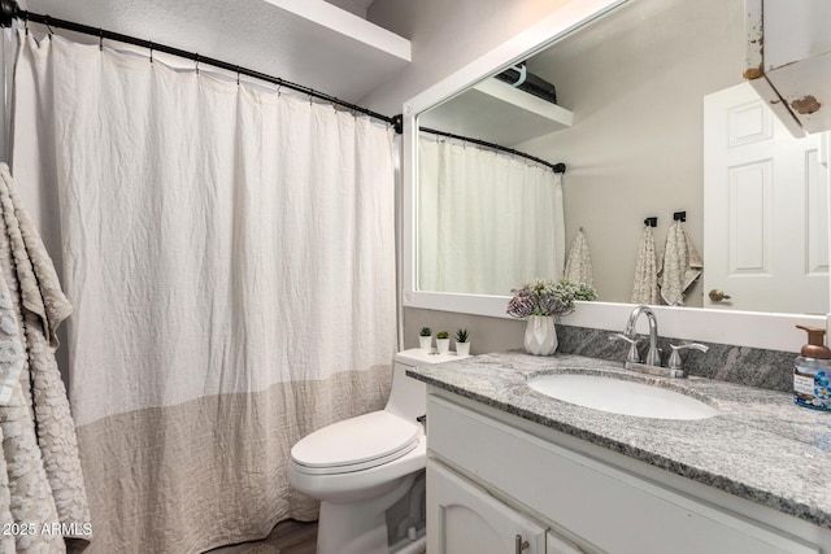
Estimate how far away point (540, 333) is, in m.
1.219
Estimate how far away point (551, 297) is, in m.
1.233
